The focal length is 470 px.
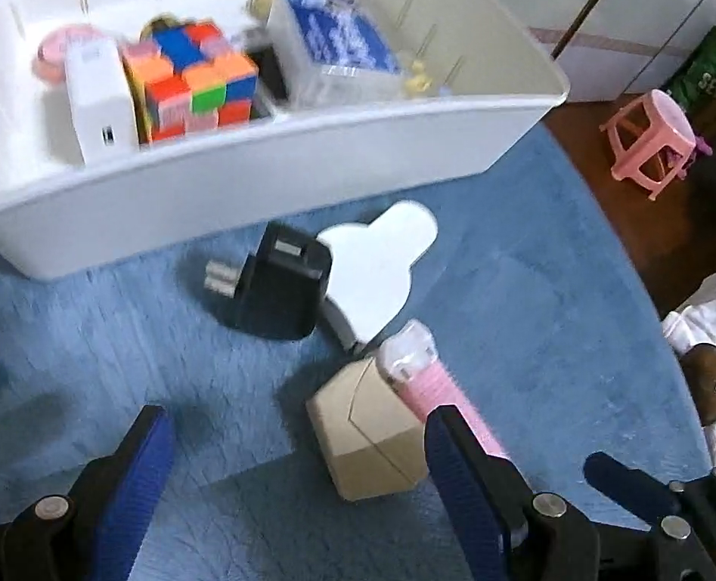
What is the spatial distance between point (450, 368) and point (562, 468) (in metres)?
0.091

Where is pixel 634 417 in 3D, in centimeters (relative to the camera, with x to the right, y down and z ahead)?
(18.4, 8.1, 25.8)

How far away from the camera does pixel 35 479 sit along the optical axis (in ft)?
0.492

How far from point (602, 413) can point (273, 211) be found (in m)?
0.225

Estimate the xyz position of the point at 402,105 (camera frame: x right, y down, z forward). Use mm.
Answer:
(19, -71, 169)

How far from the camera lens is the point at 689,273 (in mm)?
1435

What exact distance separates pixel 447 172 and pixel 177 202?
151 millimetres

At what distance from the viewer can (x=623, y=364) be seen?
270mm

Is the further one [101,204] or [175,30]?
[175,30]

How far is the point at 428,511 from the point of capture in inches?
7.83

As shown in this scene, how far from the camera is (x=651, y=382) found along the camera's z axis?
0.273 metres

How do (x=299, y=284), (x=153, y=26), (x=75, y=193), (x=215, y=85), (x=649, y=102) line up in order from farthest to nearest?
(x=649, y=102) → (x=153, y=26) → (x=215, y=85) → (x=299, y=284) → (x=75, y=193)

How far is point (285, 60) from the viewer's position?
0.753 feet

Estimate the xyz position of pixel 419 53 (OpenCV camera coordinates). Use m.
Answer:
(0.051, -0.176, 0.313)

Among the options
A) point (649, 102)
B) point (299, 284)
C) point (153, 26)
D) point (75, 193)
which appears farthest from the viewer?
point (649, 102)

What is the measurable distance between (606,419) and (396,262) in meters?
0.167

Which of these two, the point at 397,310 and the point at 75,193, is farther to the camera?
the point at 397,310

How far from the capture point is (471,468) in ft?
0.297

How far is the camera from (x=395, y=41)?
1.052ft

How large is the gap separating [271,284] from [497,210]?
0.568 ft

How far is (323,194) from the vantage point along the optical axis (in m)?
0.216

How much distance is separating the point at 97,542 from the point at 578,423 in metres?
0.254

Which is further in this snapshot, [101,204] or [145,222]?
[145,222]
